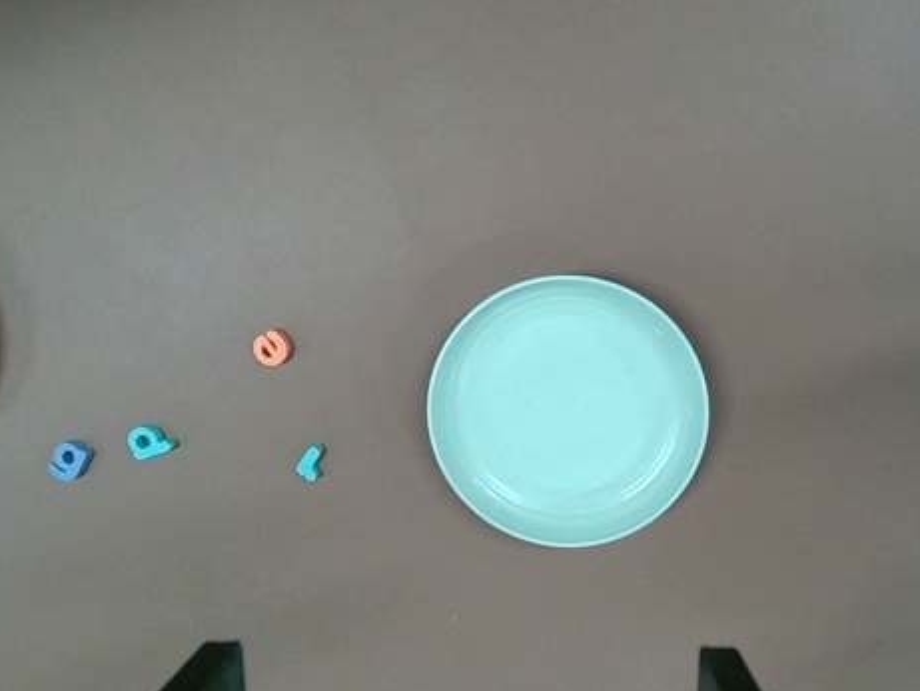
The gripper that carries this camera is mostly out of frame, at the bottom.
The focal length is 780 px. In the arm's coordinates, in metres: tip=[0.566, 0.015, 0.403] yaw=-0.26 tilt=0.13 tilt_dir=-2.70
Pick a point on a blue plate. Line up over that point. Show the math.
Blue plate: at (567, 394)
Where the gripper would land: (563, 355)
Gap right in the image ≈ 0.003 m
Gap up in the image ≈ -0.029 m
Image right, in the arm's axes = (cos(yaw), sin(yaw)) = (cos(-0.26), sin(-0.26)) = (0.966, -0.257)
Image up, in the arm's axes = (-sin(yaw), cos(yaw)) = (0.257, 0.966)
Move = gap right × image right + gap up × image up = 0.003 × (0.966, -0.257) + (-0.029) × (0.257, 0.966) = (-0.005, -0.029) m
Target = tip + move = (0.566, 0.015) + (-0.005, -0.029) = (0.561, -0.014) m
Length of the move = √((-0.005)² + (-0.029)²) = 0.029 m
Already lined up (within 0.02 m)? 0.029 ≥ 0.02, so no
